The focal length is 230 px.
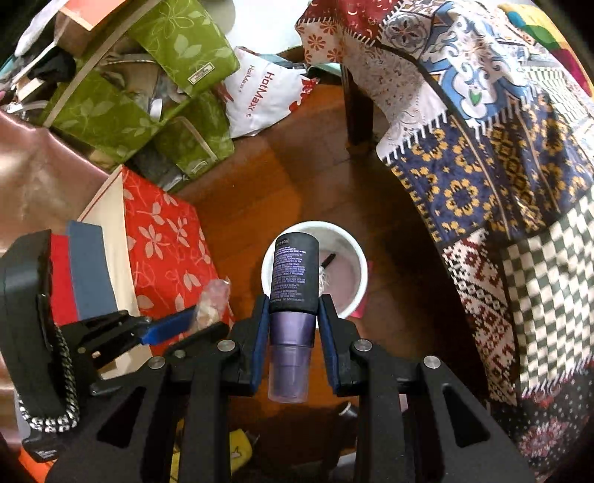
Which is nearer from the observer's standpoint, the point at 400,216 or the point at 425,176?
the point at 425,176

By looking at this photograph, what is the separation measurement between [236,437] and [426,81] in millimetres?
790

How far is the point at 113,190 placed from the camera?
1.306ft

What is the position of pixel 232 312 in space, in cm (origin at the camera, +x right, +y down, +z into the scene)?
(-16.2, 18.7, 60.5)

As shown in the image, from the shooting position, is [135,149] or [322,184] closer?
[135,149]

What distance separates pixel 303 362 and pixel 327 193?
0.56 metres

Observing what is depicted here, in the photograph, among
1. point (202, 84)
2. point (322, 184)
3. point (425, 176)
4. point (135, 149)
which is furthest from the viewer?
point (322, 184)

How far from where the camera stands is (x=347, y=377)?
67mm

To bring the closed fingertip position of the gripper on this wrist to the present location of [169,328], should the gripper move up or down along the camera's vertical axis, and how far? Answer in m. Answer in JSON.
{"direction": "down", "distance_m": 0.025}

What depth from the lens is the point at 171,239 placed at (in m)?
0.49

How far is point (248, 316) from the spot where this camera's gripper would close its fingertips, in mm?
508

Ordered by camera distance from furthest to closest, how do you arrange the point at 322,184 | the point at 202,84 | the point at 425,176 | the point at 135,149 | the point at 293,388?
1. the point at 322,184
2. the point at 135,149
3. the point at 202,84
4. the point at 425,176
5. the point at 293,388

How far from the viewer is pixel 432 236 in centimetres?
23.0

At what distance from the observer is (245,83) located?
0.57 meters

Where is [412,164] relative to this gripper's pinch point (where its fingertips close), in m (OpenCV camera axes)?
(0.129, -0.123, 0.080)

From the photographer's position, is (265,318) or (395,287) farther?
(395,287)

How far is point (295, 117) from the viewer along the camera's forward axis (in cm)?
69.9

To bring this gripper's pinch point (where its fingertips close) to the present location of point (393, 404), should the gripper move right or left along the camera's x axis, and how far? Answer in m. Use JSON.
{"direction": "right", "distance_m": 0.029}

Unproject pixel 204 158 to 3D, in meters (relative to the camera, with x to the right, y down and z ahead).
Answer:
(-0.283, -0.285, 0.675)

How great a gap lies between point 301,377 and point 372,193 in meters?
0.57

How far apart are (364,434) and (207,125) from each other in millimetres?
733

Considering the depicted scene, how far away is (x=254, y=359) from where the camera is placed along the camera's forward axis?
0.251ft

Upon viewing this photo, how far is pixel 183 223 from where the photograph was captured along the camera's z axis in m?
0.58

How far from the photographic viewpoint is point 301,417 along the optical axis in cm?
50.1

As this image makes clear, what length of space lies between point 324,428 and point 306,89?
1.07m

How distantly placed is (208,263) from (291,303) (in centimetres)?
56.1

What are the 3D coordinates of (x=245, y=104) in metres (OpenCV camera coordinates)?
(-0.144, -0.451, 0.624)
